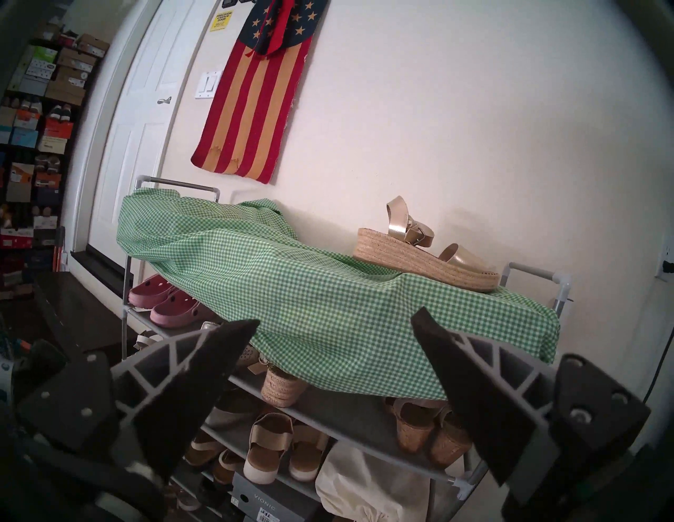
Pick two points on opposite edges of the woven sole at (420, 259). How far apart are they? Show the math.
True size ≈ 24.6 cm
Edges: (357, 242), (499, 281)
Size in the image = sqrt((499 - 357)^2 + (281 - 242)^2) = 147 px
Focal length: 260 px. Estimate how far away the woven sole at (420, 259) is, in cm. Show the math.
Distance = focal length * true size / size in the image = 260 * 24.6 / 147 = 43.5 cm
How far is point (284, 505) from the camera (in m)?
0.424
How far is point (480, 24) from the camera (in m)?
0.557
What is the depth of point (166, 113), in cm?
108.8
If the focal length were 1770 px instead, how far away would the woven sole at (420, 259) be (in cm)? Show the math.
Distance = focal length * true size / size in the image = 1770 * 24.6 / 147 = 296.2 cm
